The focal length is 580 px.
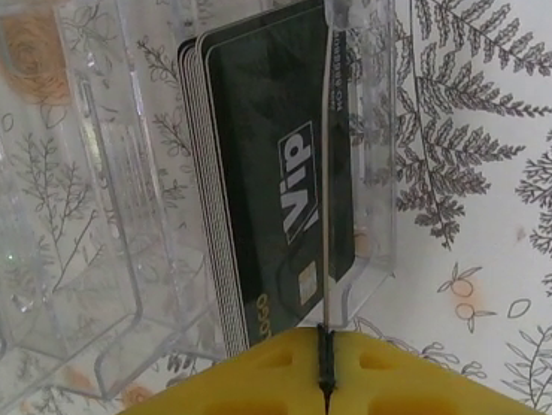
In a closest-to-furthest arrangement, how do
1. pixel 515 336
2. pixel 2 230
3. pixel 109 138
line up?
1. pixel 515 336
2. pixel 109 138
3. pixel 2 230

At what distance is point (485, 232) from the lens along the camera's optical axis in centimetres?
16.8

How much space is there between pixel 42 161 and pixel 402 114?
0.500ft

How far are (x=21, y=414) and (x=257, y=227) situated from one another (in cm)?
28.8

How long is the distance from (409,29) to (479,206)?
5.5cm

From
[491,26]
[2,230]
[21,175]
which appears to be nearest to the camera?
[491,26]

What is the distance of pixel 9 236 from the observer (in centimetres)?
27.7

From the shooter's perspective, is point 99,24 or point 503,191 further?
point 99,24

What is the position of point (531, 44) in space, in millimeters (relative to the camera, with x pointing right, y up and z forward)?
(63, 40, 136)

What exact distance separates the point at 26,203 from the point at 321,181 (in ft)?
0.519

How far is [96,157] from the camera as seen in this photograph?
0.739ft

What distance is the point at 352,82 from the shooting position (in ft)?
0.527

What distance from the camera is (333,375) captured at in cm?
7.7

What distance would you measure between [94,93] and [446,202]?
128 mm

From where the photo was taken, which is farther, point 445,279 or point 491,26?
point 445,279

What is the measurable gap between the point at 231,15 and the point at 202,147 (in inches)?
2.48

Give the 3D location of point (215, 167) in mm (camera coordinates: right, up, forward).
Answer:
(-13, 9, 126)

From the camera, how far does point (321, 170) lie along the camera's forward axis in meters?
0.155

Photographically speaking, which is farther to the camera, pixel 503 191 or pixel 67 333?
pixel 67 333

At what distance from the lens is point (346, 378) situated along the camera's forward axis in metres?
0.077

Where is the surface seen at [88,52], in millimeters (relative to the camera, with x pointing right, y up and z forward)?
(-65, 53, 201)

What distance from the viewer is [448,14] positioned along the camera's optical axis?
0.141 meters

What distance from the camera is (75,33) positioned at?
0.199 m
